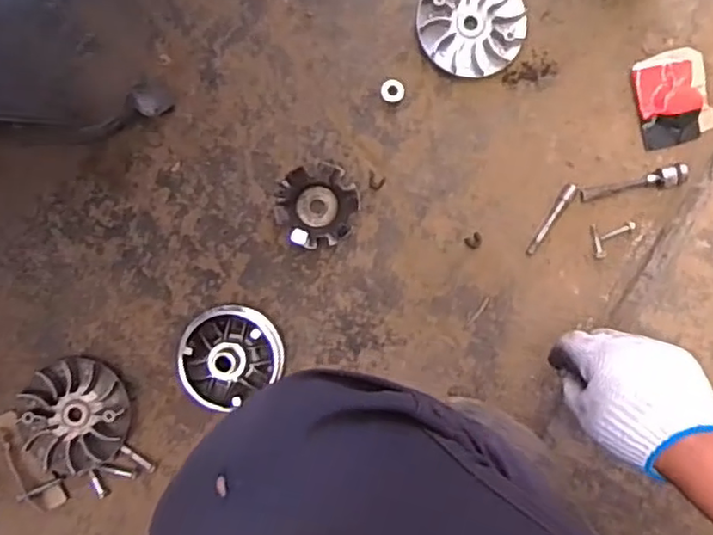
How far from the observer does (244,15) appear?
0.686 m

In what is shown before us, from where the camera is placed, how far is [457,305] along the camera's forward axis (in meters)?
0.682

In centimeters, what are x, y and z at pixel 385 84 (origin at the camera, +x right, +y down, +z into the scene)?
(3.0, -18.5, 67.5)

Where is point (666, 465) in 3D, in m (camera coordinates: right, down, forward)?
(0.214, 0.137, 0.463)

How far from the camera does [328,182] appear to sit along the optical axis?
2.190ft

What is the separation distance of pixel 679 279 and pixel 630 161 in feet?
0.429

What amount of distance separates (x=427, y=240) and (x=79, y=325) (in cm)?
36.5

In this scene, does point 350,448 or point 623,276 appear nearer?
point 350,448

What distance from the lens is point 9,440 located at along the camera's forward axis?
2.172 ft

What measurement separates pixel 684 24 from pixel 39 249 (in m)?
0.703

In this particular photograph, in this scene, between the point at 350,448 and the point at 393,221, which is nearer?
the point at 350,448

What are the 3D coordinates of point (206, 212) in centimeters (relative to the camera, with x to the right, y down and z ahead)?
(-15.3, -5.7, 68.0)

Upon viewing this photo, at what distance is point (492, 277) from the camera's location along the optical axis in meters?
0.684

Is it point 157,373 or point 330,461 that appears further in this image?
point 157,373

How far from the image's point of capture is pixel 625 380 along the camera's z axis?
1.633 feet

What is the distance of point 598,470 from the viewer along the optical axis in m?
0.653

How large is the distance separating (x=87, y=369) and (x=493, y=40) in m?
0.529

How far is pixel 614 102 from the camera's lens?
68.9 centimetres

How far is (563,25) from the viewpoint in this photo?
688 mm

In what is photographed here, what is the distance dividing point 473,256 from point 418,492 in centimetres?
40.4

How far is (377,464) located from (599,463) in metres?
0.433
